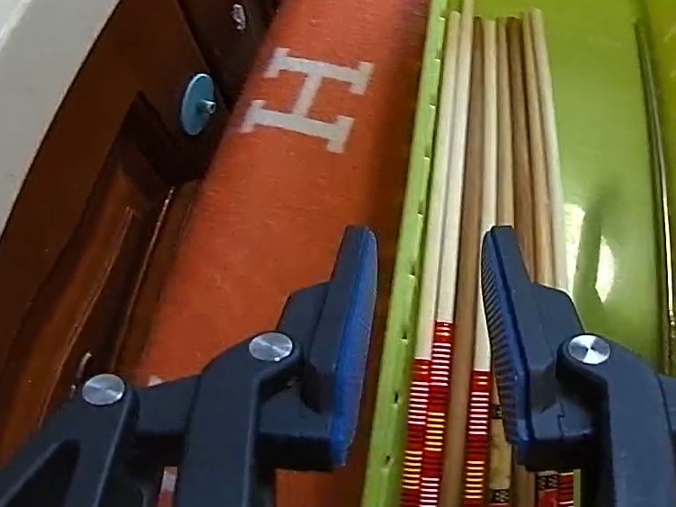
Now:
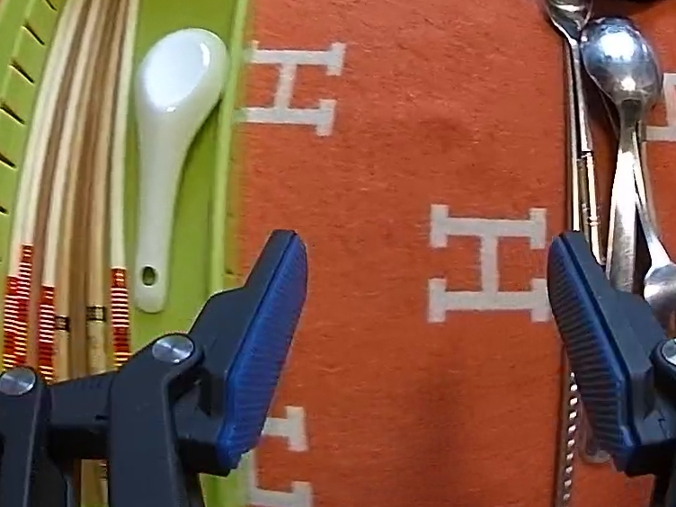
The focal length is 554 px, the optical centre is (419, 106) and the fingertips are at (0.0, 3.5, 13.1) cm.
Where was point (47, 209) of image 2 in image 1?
[472, 279]
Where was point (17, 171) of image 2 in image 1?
[426, 231]
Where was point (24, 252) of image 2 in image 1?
[439, 330]
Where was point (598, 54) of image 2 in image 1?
out of view
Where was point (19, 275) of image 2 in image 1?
[432, 357]
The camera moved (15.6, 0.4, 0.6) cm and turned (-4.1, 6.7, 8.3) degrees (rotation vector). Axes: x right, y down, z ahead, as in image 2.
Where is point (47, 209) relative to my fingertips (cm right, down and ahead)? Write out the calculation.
Same point in image 1: (472, 279)
Lens distortion: too large to triangulate
Estimated depth ≈ 18.8 cm
Right of the camera ≈ -15.3 cm
Down from the camera ≈ 4.2 cm
Offset = (right, down, depth) - fingertips = (-15.3, 4.2, 18.8) - (0.0, 3.5, 13.1) = (-15.3, 0.7, 5.7) cm
If I closed now, would that point be between the fingertips? no
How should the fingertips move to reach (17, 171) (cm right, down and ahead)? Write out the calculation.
Same point in image 1: (426, 231)
Lens distortion: too large to triangulate
Estimated depth ≈ 18.9 cm
Right of the camera ≈ -17.1 cm
Down from the camera ≈ 2.7 cm
Offset = (right, down, depth) - fingertips = (-17.1, 2.7, 18.9) - (0.0, 3.5, 13.1) = (-17.1, -0.8, 5.8) cm
If I closed now, would that point be between the fingertips? no
